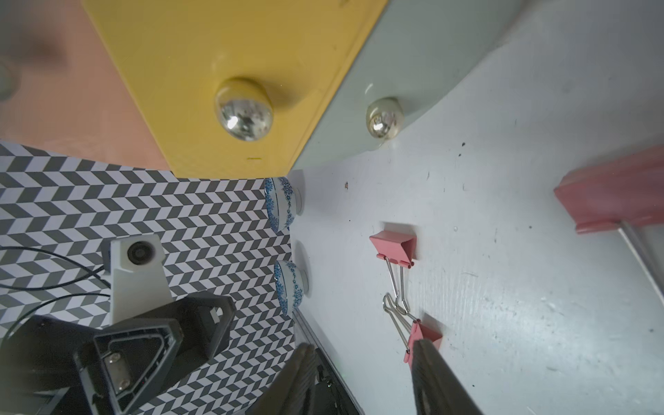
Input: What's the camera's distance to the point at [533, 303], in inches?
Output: 5.2 in from the camera.
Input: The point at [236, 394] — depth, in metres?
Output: Depth: 0.669 m.
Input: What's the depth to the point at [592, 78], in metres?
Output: 0.101 m.
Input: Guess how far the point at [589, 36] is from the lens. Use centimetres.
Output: Looks like 10.0 cm.
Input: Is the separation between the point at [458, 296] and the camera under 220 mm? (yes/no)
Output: yes
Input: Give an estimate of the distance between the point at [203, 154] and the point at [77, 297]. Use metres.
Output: ~0.615 m
